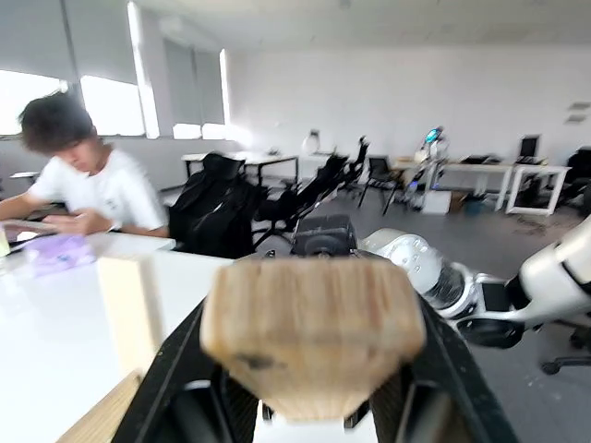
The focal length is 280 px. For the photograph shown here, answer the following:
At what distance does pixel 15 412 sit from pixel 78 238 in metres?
0.452

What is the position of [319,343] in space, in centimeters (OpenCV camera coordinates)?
(0.3, 2.1, 5.6)

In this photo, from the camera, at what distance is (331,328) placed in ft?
0.182

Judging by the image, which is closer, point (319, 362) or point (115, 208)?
point (319, 362)

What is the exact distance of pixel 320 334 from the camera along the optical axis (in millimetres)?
55

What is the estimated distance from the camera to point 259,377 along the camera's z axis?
0.207 ft

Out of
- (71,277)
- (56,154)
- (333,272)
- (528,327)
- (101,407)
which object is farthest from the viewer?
(56,154)

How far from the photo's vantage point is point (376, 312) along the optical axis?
0.056 metres

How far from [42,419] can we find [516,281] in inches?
22.51

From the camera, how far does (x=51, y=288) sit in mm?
582

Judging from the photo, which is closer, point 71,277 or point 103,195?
point 71,277

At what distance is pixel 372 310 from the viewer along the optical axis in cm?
5.6

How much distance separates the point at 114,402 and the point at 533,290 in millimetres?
400

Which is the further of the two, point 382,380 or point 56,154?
point 56,154

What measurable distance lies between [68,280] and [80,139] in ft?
1.595

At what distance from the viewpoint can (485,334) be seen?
1.042ft

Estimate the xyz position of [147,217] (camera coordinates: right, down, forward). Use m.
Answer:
(-0.562, -0.080, 1.003)

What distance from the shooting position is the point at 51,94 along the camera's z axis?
2.683 ft

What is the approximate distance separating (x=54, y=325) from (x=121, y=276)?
40.8cm

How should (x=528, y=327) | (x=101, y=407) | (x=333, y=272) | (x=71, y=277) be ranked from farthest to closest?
(x=71, y=277) → (x=528, y=327) → (x=101, y=407) → (x=333, y=272)

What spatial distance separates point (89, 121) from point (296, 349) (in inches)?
43.94

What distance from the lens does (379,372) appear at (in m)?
0.061

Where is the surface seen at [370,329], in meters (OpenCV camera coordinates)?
(0.013, 0.018, 0.055)
